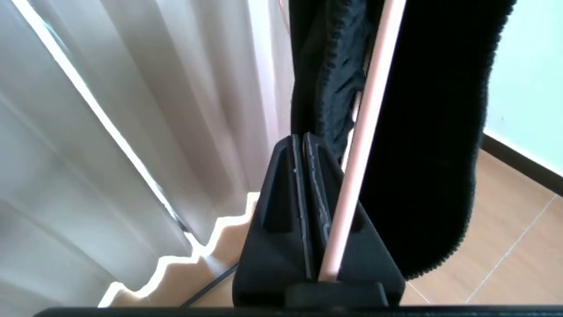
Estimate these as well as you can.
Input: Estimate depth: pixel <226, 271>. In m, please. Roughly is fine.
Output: 1.16 m
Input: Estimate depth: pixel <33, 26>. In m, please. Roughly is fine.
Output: 0.50 m
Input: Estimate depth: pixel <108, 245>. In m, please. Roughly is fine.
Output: 0.90 m
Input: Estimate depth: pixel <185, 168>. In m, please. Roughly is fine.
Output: 0.90 m
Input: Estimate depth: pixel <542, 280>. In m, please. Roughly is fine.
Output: 1.09 m
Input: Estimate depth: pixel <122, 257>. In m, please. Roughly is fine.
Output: 0.97 m
